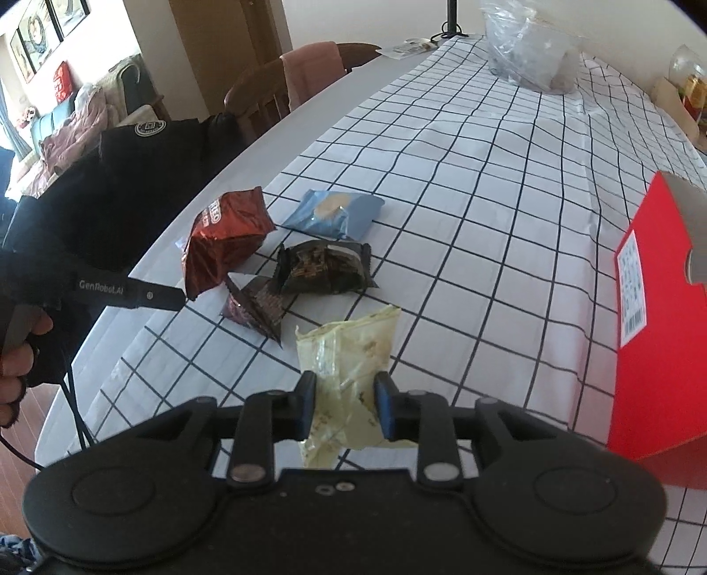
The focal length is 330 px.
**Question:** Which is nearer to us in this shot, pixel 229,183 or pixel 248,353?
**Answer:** pixel 248,353

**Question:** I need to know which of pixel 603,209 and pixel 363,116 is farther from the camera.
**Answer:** pixel 363,116

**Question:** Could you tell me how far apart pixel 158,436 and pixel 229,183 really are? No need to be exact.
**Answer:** 38 centimetres

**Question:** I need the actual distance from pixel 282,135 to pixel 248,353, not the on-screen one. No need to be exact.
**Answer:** 35 centimetres

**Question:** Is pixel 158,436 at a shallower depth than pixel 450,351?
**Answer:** yes

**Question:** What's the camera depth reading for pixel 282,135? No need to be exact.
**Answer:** 44 centimetres

